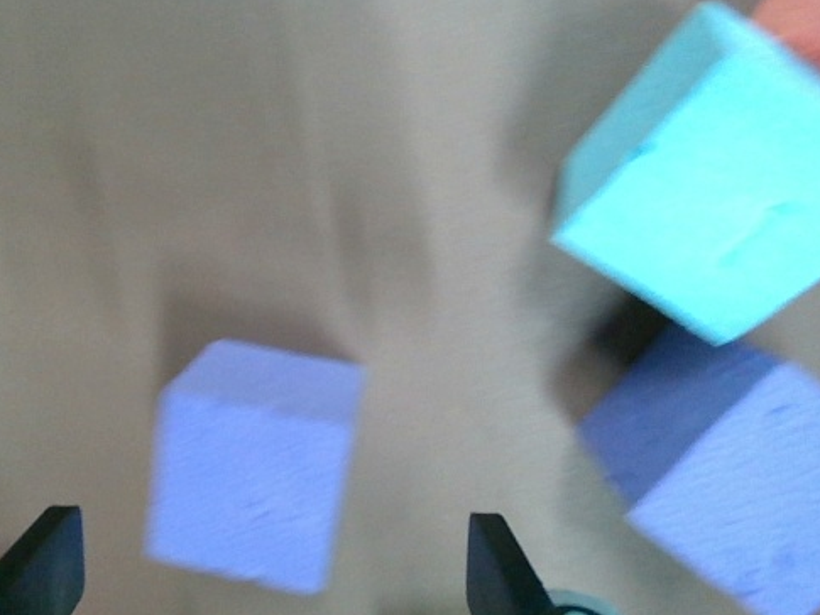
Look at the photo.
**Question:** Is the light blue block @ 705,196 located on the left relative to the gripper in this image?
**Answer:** no

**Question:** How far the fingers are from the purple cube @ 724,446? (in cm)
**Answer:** 12.6 cm

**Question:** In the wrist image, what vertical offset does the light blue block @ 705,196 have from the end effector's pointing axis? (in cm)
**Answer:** up by 8.8 cm

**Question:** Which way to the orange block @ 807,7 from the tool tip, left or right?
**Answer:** right

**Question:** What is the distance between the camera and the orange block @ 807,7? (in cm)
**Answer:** 18.3 cm

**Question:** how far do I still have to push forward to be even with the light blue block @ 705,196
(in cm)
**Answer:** 1.0 cm

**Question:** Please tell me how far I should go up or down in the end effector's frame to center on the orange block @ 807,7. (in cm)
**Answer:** up by 14.2 cm

